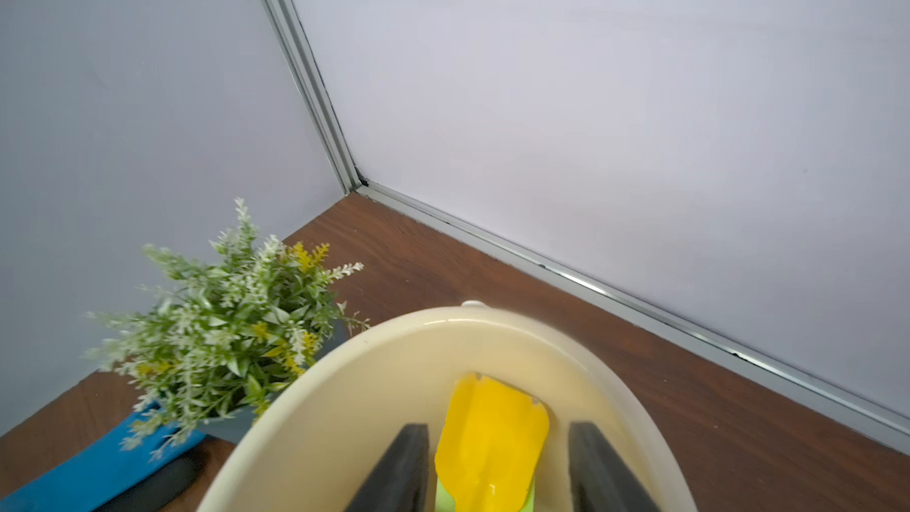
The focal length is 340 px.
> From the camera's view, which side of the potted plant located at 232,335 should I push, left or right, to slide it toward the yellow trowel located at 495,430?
left
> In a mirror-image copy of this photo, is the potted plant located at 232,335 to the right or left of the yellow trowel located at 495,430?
right
